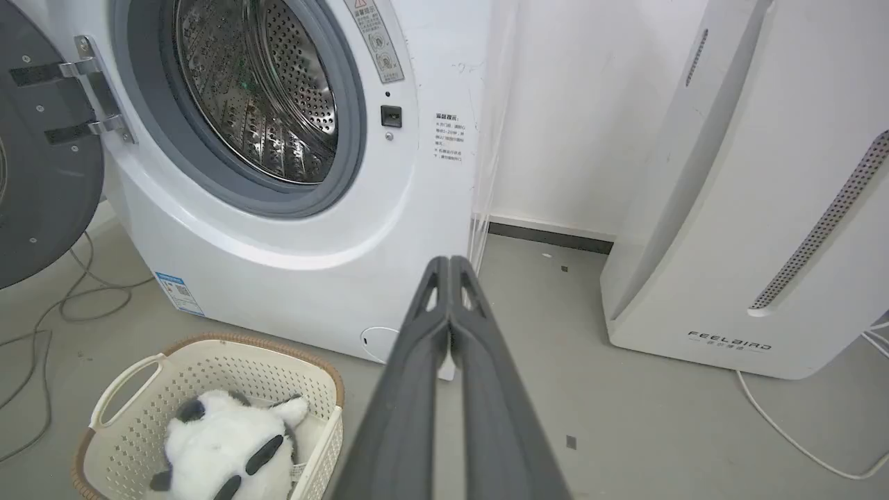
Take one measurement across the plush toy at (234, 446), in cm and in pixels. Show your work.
Actual size ≈ 18.1 cm
Edges: (165, 442), (297, 450)
Size in pixels = √((297 − 165)² + (450 − 442)²) = 132 px
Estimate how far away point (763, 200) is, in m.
0.446
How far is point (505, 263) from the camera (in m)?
0.932
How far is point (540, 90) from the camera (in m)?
0.767
